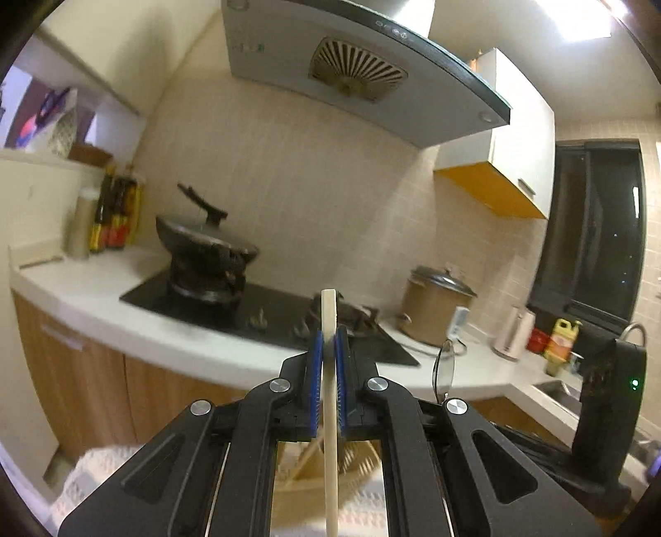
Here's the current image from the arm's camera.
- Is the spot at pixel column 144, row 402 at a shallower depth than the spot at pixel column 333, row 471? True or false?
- False.
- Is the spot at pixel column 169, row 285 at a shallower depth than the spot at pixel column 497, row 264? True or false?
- True.
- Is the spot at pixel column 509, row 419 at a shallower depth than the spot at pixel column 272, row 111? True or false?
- True.
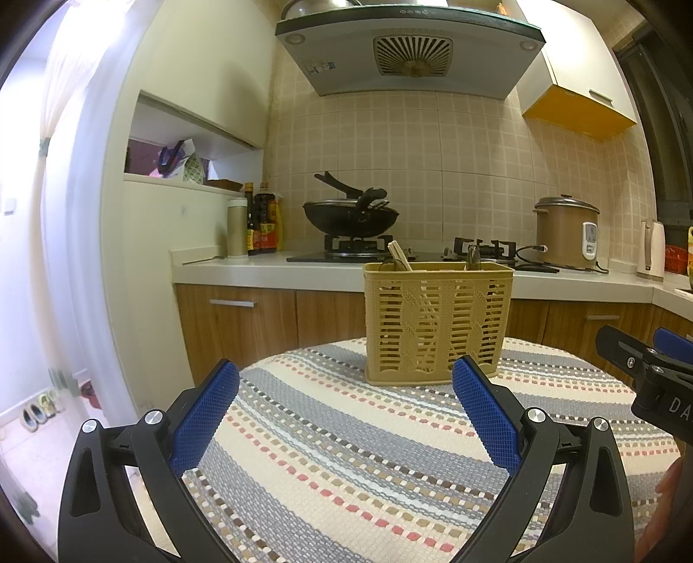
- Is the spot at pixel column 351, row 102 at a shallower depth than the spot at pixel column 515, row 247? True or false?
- False.
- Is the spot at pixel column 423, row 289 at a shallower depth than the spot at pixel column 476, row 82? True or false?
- True.
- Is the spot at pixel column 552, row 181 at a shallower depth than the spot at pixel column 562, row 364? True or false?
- False.
